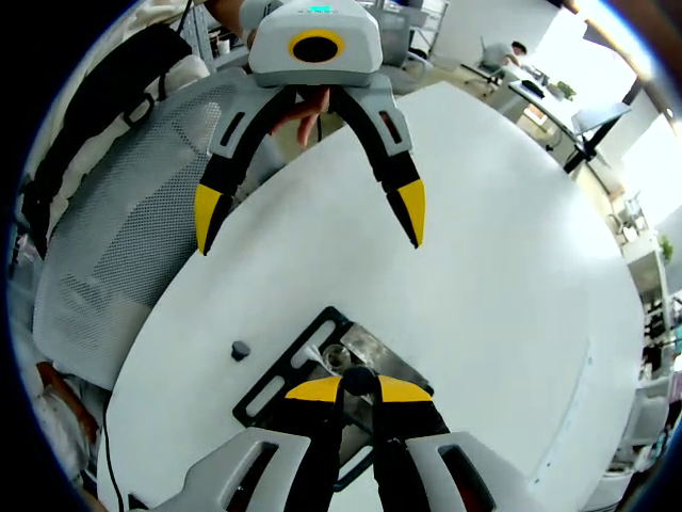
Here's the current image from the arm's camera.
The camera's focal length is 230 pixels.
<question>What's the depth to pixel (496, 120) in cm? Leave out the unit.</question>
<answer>40.2</answer>
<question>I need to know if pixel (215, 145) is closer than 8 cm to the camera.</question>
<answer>No</answer>
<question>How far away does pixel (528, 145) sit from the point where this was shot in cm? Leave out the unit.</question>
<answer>38.7</answer>
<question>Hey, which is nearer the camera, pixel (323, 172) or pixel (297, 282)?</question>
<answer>pixel (297, 282)</answer>
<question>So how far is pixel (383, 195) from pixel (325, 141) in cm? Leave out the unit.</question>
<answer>12.8</answer>
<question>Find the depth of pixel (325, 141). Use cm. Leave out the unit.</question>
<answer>29.2</answer>
